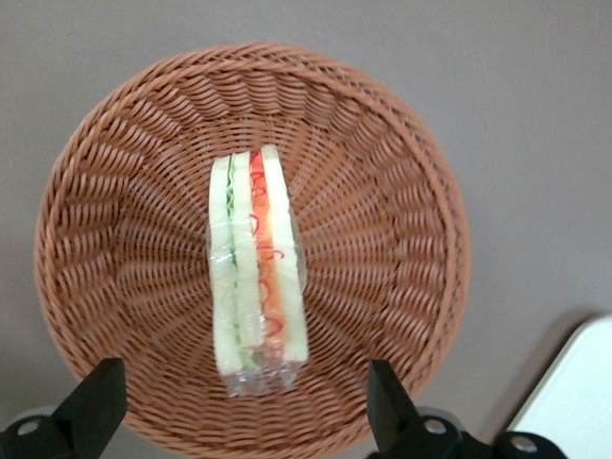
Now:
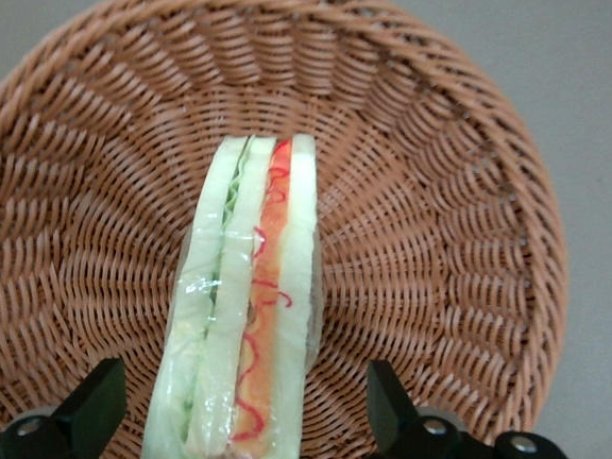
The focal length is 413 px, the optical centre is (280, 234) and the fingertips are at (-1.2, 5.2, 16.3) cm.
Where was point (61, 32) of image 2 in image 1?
[92, 114]
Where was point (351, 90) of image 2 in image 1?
[293, 107]
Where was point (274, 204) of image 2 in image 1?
[259, 196]
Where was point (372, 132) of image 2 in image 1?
[315, 131]
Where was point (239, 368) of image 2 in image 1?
[261, 299]
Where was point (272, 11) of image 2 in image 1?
[228, 70]
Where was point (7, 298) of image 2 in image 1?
[88, 306]
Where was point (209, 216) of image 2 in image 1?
[219, 214]
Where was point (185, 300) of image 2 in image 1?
[218, 267]
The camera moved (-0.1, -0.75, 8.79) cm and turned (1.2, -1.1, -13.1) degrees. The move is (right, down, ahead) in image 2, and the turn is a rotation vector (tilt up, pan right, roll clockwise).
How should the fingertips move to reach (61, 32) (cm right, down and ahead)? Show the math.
Same point in image 1: (92, 114)
Lens distortion: small
Corrected for the turn = (92, 114) rotated by (-1.2, 1.1, 13.1) degrees = (133, 86)
Disparity in x = 133 − 61 = 72 px
Pixels from centre = 133 − 280 = -147 px
Depth = (focal length × move right − pixels from centre × move ahead) / disparity = (413 × (-0.1) − (-147) × 8.79) / 72 = (-41.3 − (-1292.13)) / 72 = 1250.83 / 72 = 17.4 cm
Right of the camera = (x − centre x) × depth / focal length = (61 − 280) × 17.4 / 413 = -9.2 cm
Down from the camera = (y − centre y) × depth / focal length = (32 − 234) × 17.4 / 413 = -8.5 cm
Offset = (right, down, depth) − fingertips = (-9.2, -8.5, 17.4) − (-1.2, 5.2, 16.3) = (-8.0, -13.7, 1.1) cm
Between the fingers? no
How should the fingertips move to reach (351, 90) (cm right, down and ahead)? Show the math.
Same point in image 1: (293, 107)
Lens distortion: small
Corrected for the turn = (293, 107) rotated by (-1.2, 1.1, 13.1) degrees = (328, 123)
Disparity in y = 123 − 90 = 33 px
Pixels from centre = 123 − 234 = -111 px
Depth = (focal length × move down − pixels from centre × move ahead) / disparity = (413 × (-0.75) − (-111) × 8.79) / 33 = (-309.75 − (-975.69)) / 33 = 665.94 / 33 = 20.2 cm
Right of the camera = (x − centre x) × depth / focal length = (351 − 280) × 20.2 / 413 = 3.5 cm
Down from the camera = (y − centre y) × depth / focal length = (90 − 234) × 20.2 / 413 = -7.0 cm
Offset = (right, down, depth) − fingertips = (3.5, -7.0, 20.2) − (-1.2, 5.2, 16.3) = (4.7, -12.2, 3.9) cm
Between the fingers? no
